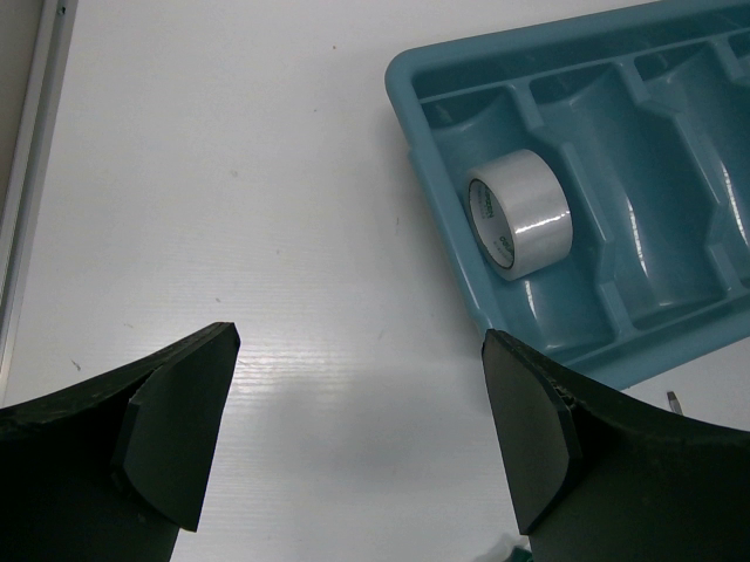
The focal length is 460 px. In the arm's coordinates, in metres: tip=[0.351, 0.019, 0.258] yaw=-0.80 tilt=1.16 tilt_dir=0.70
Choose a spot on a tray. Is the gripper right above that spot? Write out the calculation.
Tray: pixel (631, 98)
Where the gripper would land: (320, 381)
Error right in the picture ≈ 0.287 m
Error up in the picture ≈ 0.271 m
Picture right, in the arm's axes = (cos(yaw), sin(yaw)) = (cos(-0.80), sin(-0.80)) = (0.697, -0.717)
Picture up, in the arm's axes = (-sin(yaw), cos(yaw)) = (0.717, 0.697)
Move = error right · picture right + error up · picture up = 0.287 · (0.697, -0.717) + 0.271 · (0.717, 0.697) = (0.394, -0.017) m
Target = tip + move = (0.351, 0.019) + (0.394, -0.017) = (0.745, 0.002) m
Length of the move = √(0.394² + (-0.017)²) = 0.394 m
Lined up (within 0.02 m)? 0.394 ≥ 0.02, so no
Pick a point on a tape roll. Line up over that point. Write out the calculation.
Tape roll: pixel (519, 213)
Where the gripper would land: (320, 381)
Error right in the picture ≈ 0.137 m
Error up in the picture ≈ 0.118 m
Picture right, in the arm's axes = (cos(yaw), sin(yaw)) = (cos(-0.80), sin(-0.80)) = (0.697, -0.717)
Picture up, in the arm's axes = (-sin(yaw), cos(yaw)) = (0.717, 0.697)
Move = error right · picture right + error up · picture up = 0.137 · (0.697, -0.717) + 0.118 · (0.717, 0.697) = (0.180, -0.016) m
Target = tip + move = (0.351, 0.019) + (0.180, -0.016) = (0.531, 0.003) m
Length of the move = √(0.180² + (-0.016)²) = 0.181 m
Lined up before the move (within 0.02 m)? 0.181 ≥ 0.02, so no
